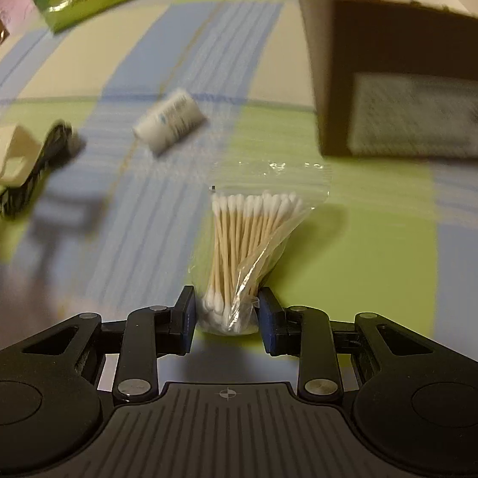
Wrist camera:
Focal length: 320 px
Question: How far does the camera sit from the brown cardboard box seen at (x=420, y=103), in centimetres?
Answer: 14.0 cm

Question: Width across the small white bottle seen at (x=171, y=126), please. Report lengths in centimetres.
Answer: 4.6 cm

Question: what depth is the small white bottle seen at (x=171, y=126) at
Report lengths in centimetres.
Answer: 21.1 cm

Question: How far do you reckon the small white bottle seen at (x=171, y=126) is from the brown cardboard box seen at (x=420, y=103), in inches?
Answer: 6.2 in

